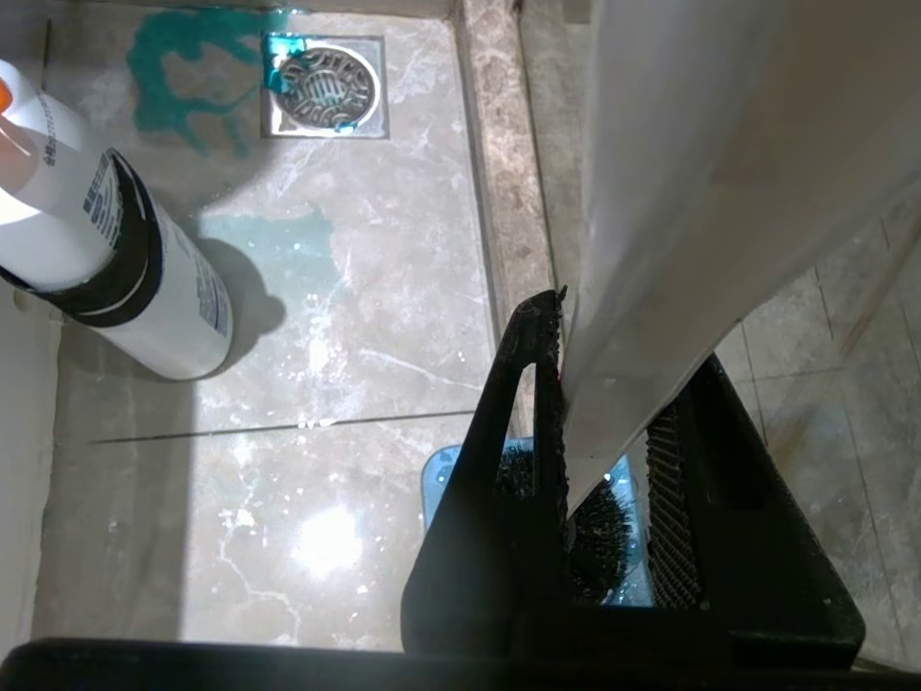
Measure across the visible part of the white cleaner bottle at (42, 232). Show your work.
Physical span: about 7.3 cm
Opposite edges: (3, 278), (114, 148)
Apparent span = sqrt((114 - 3)^2 + (278 - 148)^2) = 171 px
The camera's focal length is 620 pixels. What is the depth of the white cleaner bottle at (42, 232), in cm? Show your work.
Depth = focal length * physical span / apparent span = 620 * 7.3 / 171 = 26.5 cm
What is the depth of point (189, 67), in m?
0.498
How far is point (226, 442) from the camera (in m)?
0.429
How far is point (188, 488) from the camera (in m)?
0.415
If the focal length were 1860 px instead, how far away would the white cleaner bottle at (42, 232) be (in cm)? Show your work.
Depth = focal length * physical span / apparent span = 1860 * 7.3 / 171 = 79.4 cm
